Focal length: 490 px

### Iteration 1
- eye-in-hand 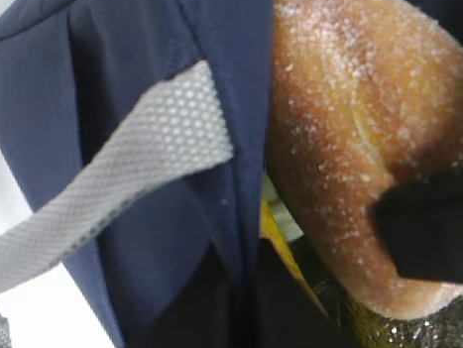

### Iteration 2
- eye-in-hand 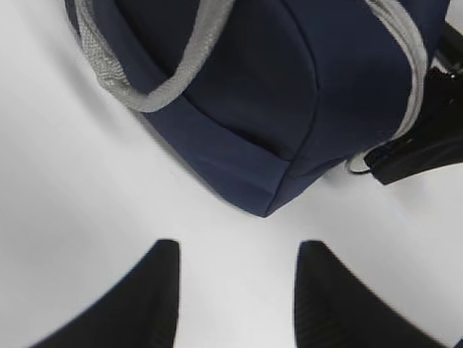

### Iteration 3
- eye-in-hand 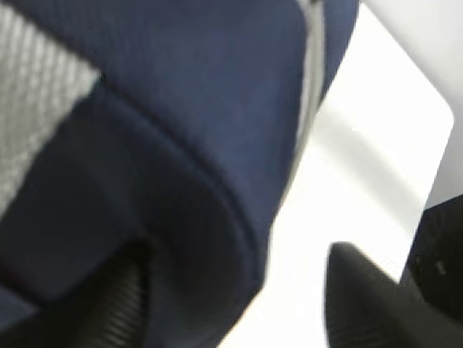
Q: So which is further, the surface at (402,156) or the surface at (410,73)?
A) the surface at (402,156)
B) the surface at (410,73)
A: B) the surface at (410,73)
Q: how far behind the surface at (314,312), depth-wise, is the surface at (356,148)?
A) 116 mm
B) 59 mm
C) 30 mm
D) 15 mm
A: A) 116 mm
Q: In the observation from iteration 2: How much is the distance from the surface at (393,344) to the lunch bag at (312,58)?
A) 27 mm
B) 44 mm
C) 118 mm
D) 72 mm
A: C) 118 mm
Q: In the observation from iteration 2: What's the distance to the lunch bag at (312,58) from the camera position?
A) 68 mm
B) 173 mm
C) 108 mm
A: B) 173 mm
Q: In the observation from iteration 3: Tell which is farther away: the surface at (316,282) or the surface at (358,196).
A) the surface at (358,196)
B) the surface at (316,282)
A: A) the surface at (358,196)
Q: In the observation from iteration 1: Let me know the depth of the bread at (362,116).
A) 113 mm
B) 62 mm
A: A) 113 mm
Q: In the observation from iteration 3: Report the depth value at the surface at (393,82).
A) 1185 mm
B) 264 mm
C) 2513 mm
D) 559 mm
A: D) 559 mm
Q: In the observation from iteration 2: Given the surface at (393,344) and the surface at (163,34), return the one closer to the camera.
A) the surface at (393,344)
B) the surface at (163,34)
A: A) the surface at (393,344)
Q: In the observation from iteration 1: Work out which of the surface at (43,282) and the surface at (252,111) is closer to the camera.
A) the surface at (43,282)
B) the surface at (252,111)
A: B) the surface at (252,111)
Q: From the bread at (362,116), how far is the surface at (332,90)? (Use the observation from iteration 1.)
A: 9 mm
